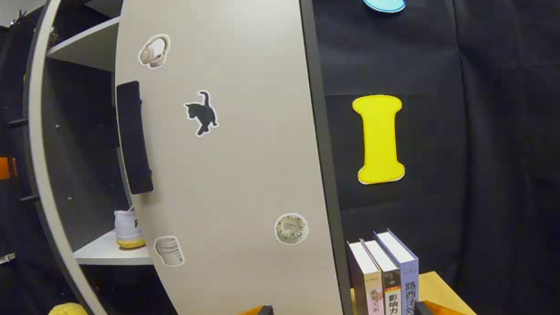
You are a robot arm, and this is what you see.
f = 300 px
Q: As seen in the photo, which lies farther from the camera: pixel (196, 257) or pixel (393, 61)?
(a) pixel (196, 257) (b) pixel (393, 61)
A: b
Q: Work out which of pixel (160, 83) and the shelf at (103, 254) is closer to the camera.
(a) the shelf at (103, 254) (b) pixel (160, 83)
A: b
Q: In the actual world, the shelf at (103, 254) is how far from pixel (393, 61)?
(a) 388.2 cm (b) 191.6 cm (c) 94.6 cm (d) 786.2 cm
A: c
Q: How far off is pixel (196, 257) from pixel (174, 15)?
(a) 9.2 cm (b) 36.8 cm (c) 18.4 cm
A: b
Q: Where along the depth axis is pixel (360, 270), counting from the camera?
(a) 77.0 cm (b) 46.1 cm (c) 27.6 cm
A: b
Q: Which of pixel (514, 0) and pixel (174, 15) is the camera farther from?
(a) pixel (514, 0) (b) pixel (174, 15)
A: a
